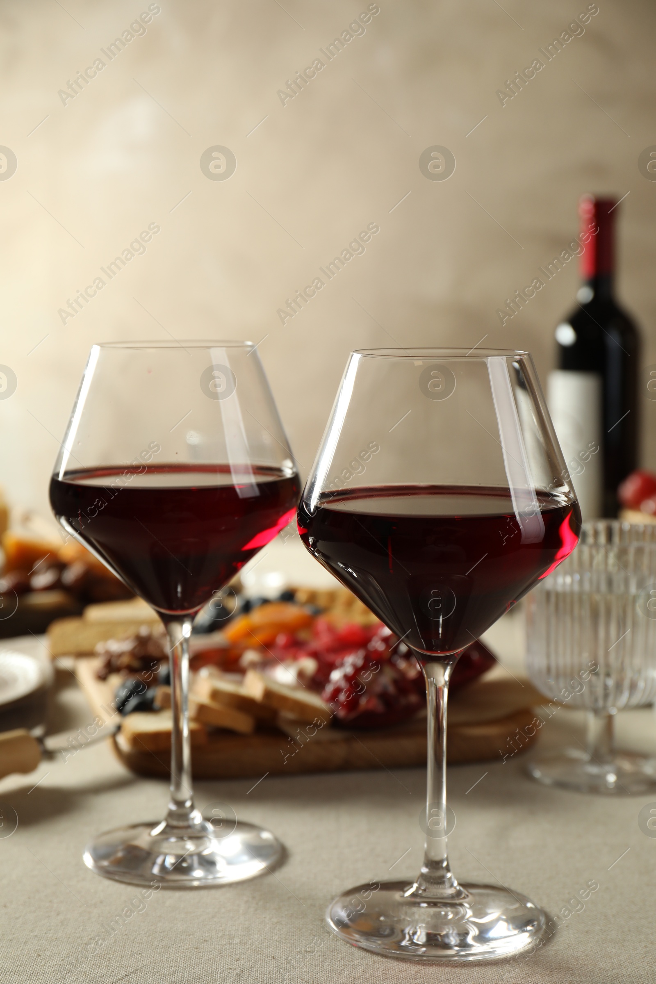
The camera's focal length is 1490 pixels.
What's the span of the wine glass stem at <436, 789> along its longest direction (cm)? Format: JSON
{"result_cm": 9.8}
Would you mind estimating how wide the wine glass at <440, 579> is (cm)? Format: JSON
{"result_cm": 10.0}
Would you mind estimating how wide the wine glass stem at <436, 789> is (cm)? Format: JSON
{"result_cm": 0.8}
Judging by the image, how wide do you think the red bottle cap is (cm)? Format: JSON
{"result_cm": 2.6}
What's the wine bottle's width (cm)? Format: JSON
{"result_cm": 7.2}
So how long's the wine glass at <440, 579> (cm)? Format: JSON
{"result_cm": 25.0}
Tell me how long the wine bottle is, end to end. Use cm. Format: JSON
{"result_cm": 25.8}
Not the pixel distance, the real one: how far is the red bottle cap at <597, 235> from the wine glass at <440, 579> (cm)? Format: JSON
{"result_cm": 66.1}
